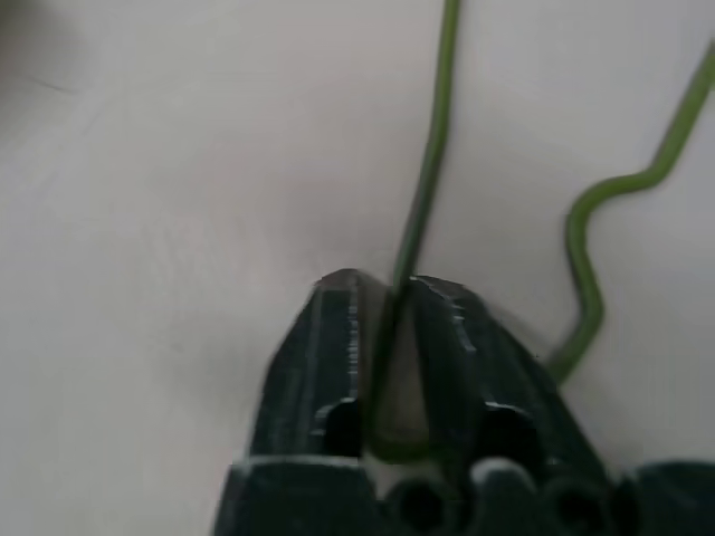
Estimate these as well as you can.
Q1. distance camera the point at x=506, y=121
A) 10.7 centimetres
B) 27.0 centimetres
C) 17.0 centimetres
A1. A

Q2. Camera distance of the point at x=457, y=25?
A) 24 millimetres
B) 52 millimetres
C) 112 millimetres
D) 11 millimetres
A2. C

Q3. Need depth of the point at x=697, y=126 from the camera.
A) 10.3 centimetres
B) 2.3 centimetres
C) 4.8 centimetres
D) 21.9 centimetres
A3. A

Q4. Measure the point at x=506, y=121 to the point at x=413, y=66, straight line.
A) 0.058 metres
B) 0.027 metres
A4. B

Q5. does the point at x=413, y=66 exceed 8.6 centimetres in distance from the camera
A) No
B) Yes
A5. B

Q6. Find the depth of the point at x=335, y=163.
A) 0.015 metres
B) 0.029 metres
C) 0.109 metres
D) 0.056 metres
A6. C

